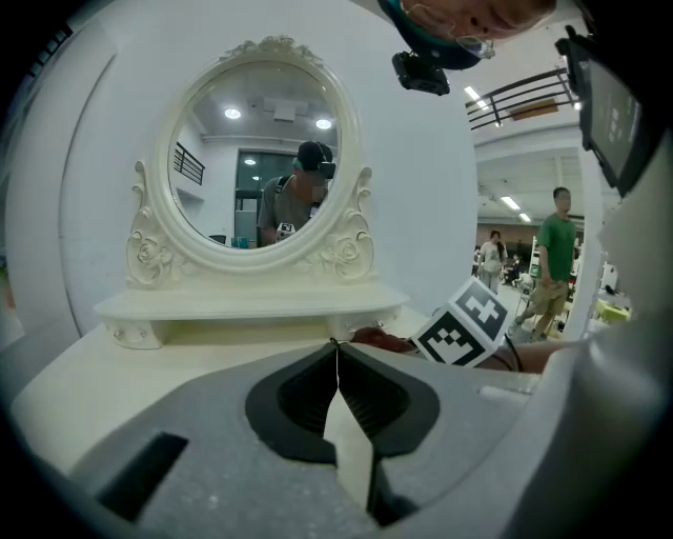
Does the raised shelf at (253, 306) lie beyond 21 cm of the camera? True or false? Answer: true
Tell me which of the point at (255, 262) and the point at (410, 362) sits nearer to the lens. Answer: the point at (410, 362)
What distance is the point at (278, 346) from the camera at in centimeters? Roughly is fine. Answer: 30 cm
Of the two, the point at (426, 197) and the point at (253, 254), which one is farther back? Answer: the point at (426, 197)
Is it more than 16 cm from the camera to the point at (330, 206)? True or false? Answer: true
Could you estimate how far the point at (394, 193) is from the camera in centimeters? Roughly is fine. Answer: 45 cm
